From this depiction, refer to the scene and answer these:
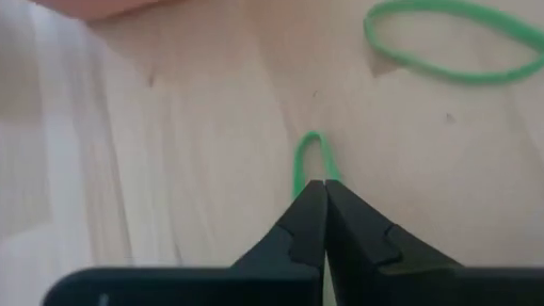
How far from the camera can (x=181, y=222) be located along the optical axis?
0.563 ft

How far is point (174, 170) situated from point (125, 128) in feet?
0.13

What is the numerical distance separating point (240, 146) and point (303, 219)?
3.70 inches

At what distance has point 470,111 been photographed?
5.39 inches

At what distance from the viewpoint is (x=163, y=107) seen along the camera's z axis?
187 mm

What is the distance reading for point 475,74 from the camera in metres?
0.14

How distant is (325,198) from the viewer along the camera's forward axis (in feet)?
0.30

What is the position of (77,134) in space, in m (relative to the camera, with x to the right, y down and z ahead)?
(-0.111, -0.011, 0.204)

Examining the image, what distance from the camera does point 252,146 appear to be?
0.17 meters

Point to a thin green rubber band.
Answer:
(310, 158)

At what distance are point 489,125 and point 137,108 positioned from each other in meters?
0.17

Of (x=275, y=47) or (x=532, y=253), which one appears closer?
(x=532, y=253)

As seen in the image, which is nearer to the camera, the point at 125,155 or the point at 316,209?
the point at 316,209

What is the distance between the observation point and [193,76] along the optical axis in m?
0.18

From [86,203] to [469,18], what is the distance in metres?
0.21

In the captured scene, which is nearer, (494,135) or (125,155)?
(494,135)

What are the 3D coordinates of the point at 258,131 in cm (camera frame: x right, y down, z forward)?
(-0.6, -1.0, 16.7)

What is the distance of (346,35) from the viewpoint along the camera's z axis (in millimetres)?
160
